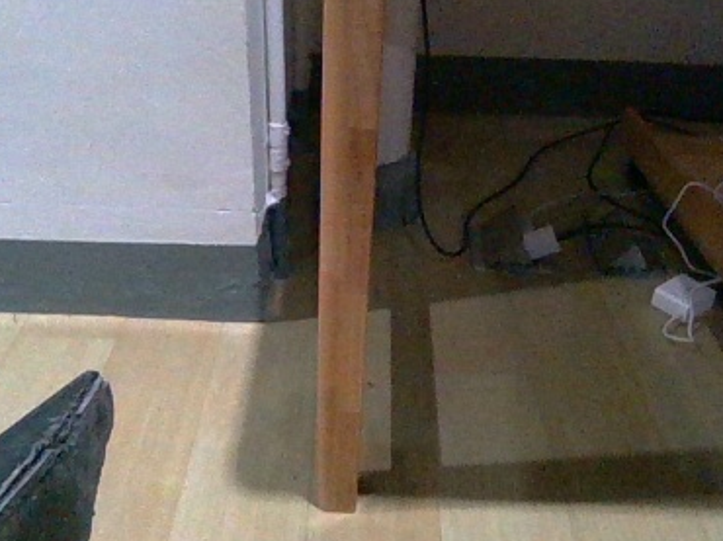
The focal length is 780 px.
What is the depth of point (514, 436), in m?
0.818
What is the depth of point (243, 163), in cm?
88.9
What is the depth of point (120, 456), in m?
0.784
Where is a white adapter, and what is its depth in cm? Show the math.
Position in the image: (684, 299)
Edges: (660, 285), (706, 311)
Apparent size = √((706 − 660)² + (311 − 285)²) = 53 px
Real size ≈ 6.5 cm
Distance = focal length × real size / apparent size = 780 × 6.5 / 53 = 95.7 cm
